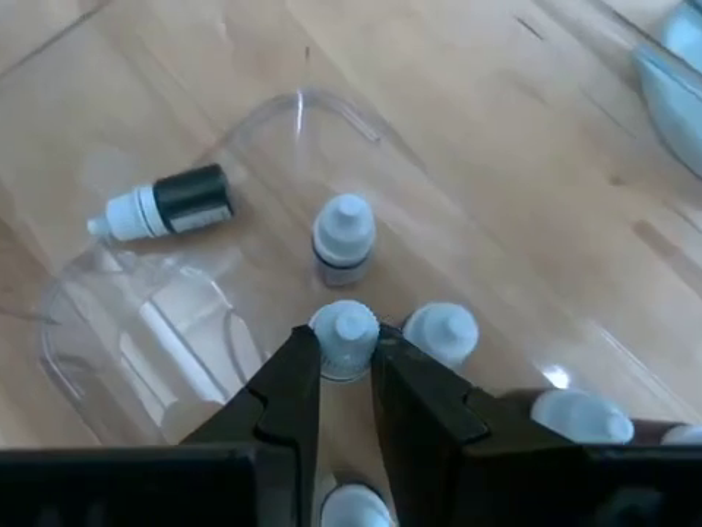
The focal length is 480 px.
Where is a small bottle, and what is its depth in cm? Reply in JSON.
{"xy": [345, 224], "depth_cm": 13.0}
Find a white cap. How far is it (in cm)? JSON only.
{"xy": [576, 415], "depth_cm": 11.9}
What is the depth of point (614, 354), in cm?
16.5
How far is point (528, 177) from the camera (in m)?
0.183
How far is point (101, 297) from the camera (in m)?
0.170
